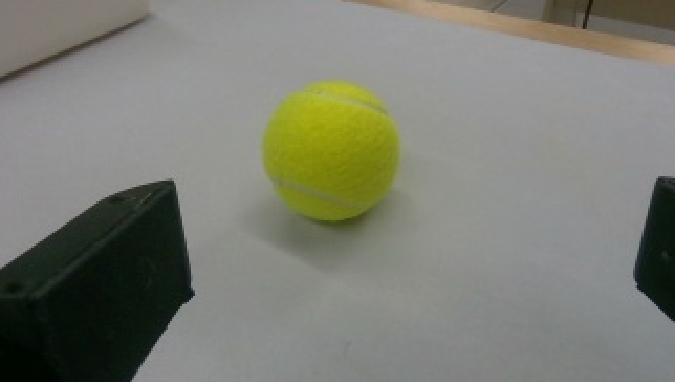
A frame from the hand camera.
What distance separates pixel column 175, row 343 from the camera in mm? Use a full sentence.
The estimated depth of pixel column 175, row 343 from the camera is 191 millimetres.

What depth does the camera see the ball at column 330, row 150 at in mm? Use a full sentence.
The estimated depth of the ball at column 330, row 150 from the camera is 198 millimetres.

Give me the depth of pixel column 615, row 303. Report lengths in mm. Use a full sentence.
Relative to the camera, pixel column 615, row 303 sits at a depth of 184 millimetres.

